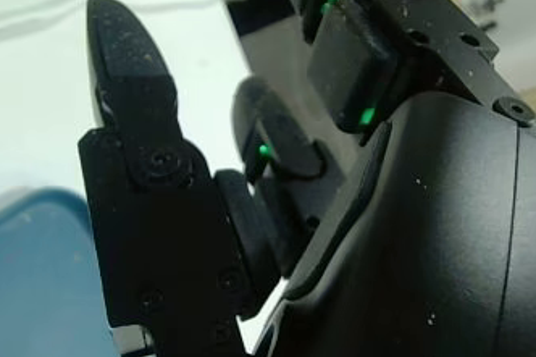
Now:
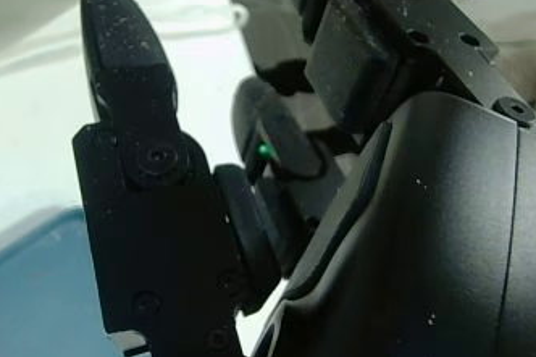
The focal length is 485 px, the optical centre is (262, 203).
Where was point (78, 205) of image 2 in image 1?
[51, 189]
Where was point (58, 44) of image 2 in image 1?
[22, 17]
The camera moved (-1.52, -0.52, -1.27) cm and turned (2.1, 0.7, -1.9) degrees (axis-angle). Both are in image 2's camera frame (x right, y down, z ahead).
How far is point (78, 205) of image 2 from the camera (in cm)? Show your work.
In image 1: (51, 189)
Lens distortion: small
With the camera's turn undone = (51, 189) rotated by (-2.1, -0.7, 1.9) degrees = (44, 200)
Disparity in x = 44 − 78 = -34 px
Pixels from centre = 44 − 262 = -218 px
Depth = (focal length × move right − pixels from centre × move ahead) ÷ disparity = (485 × (-1.52) − (-218) × (-1.27)) ÷ (-34) = (-737.2 − 276.86) ÷ (-34) = -1014.06 ÷ (-34) = 29.8 cm
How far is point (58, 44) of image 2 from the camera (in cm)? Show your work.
In image 1: (22, 17)
Lens distortion: small
With the camera's turn undone = (22, 17) rotated by (-2.1, -0.7, 1.9) degrees = (24, 28)
Disparity in x = 24 − 58 = -34 px
Pixels from centre = 24 − 262 = -238 px
Depth = (focal length × move right − pixels from centre × move ahead) ÷ disparity = (485 × (-1.52) − (-238) × (-1.27)) ÷ (-34) = (-737.2 − 302.26) ÷ (-34) = -1039.46 ÷ (-34) = 30.6 cm
